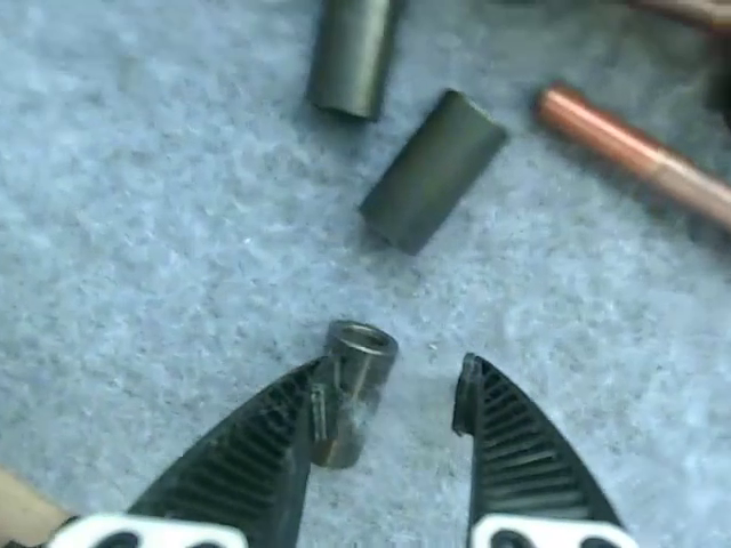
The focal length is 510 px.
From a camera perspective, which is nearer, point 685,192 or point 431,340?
point 685,192

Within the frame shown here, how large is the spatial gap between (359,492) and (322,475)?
1.1cm

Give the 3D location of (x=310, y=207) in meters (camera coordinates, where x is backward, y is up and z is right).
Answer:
(-0.130, 0.017, -0.017)

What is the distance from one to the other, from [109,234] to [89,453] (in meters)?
0.066

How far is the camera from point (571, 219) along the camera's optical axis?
0.125 meters

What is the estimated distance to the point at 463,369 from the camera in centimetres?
12.4

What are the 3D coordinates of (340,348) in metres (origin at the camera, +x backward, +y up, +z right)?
(-0.120, -0.017, -0.009)

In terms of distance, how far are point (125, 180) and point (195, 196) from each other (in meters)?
0.019

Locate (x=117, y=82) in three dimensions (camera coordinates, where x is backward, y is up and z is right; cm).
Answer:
(-12.8, 4.8, -6.5)

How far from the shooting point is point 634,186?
0.400 ft

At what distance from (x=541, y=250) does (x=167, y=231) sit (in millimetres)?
96

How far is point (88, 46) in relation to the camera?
5.00 inches

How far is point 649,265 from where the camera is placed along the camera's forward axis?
4.93 inches

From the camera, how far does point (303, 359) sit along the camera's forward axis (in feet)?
0.455

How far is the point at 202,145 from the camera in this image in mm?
129

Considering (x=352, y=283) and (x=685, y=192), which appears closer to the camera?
(x=685, y=192)

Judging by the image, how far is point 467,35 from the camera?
0.390 ft

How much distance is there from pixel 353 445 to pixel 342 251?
0.155 ft

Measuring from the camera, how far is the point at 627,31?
0.115 m
